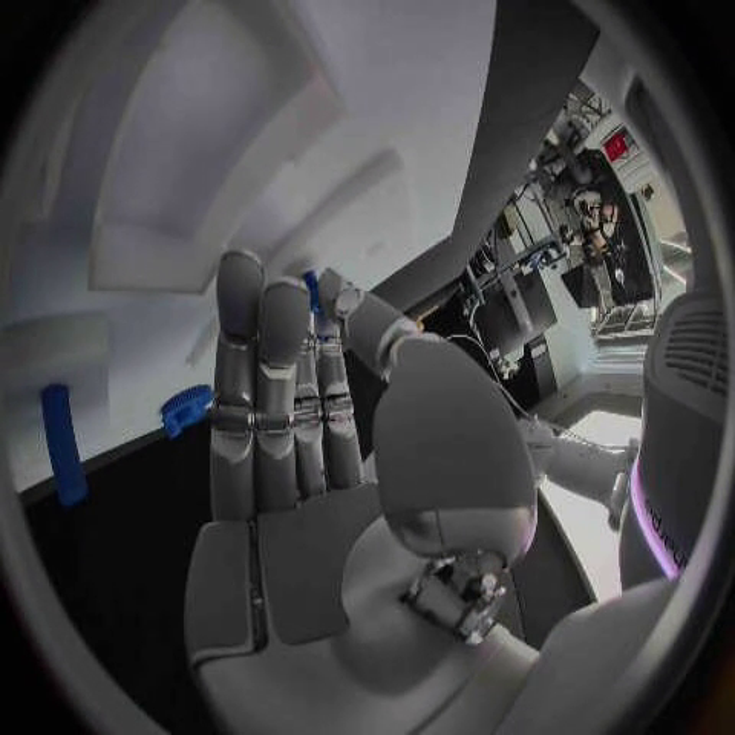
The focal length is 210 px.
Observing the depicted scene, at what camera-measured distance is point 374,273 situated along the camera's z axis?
0.196 m

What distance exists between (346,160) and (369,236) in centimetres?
6.1

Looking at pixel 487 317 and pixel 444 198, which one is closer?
pixel 444 198

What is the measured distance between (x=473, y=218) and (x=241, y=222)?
24.9cm

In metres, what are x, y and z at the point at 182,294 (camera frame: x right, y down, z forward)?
(-0.084, -0.027, 0.072)

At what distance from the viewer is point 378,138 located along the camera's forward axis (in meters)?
0.063

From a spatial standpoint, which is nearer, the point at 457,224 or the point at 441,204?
the point at 441,204

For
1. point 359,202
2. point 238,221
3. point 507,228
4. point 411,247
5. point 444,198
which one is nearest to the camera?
point 238,221

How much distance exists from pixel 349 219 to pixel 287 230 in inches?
1.37

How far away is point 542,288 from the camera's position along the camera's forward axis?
0.924 m

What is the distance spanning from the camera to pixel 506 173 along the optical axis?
0.431ft

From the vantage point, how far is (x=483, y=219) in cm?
21.9

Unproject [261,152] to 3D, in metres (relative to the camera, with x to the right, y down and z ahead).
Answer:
(-0.032, -0.054, 0.046)

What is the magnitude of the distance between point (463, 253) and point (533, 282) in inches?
42.76

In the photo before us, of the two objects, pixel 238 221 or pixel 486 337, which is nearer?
pixel 238 221

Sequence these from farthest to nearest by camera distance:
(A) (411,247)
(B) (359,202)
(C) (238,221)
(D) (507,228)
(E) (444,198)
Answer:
(D) (507,228) → (A) (411,247) → (E) (444,198) → (B) (359,202) → (C) (238,221)

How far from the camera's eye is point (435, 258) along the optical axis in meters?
0.283

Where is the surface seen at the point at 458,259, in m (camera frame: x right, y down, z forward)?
(0.191, -0.170, 0.360)

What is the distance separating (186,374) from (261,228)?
0.136 meters

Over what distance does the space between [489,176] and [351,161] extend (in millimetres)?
147

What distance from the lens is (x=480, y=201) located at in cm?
16.8

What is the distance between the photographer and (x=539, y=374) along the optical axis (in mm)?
2676

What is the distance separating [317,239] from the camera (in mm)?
100
